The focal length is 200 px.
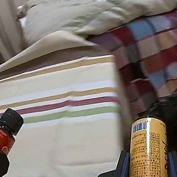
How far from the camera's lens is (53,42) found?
0.40 metres

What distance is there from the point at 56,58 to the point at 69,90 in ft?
0.39

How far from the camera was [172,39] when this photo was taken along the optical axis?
0.56 meters

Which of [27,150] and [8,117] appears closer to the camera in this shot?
[8,117]

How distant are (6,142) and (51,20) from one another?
481mm

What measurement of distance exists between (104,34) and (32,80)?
0.761ft

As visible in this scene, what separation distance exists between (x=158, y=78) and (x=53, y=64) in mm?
357

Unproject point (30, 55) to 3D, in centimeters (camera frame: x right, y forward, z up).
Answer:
(-12.9, 41.6, 7.1)

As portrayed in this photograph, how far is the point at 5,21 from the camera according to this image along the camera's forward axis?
1813 millimetres

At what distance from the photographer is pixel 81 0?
2.162 feet

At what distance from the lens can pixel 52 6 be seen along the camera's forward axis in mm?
724

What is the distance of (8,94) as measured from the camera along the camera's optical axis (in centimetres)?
35.9

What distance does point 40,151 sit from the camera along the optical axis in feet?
0.72

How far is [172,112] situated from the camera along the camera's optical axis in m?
0.30

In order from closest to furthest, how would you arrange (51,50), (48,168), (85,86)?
(48,168), (85,86), (51,50)

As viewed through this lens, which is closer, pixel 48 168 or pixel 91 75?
pixel 48 168

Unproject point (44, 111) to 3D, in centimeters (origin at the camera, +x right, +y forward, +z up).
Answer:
(-6.4, 27.9, -3.1)
